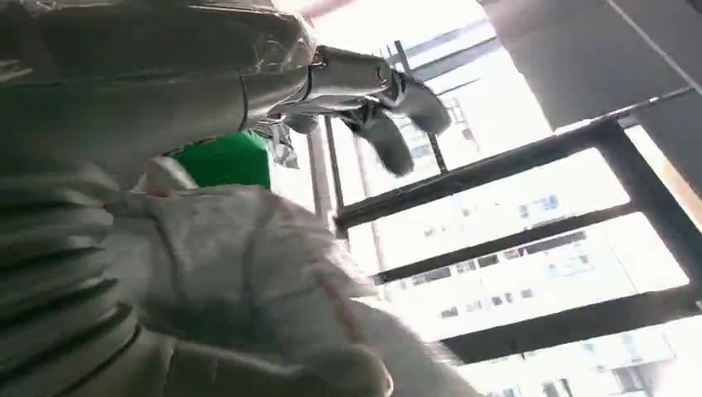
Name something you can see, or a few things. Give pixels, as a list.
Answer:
- grey parcel (123, 59)

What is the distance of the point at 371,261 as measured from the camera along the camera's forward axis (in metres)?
2.436
